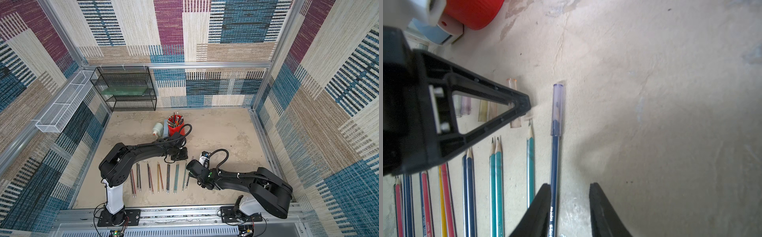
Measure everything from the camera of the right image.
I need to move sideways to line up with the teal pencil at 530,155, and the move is 42 mm left.
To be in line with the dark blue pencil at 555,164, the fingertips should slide 15 mm left.
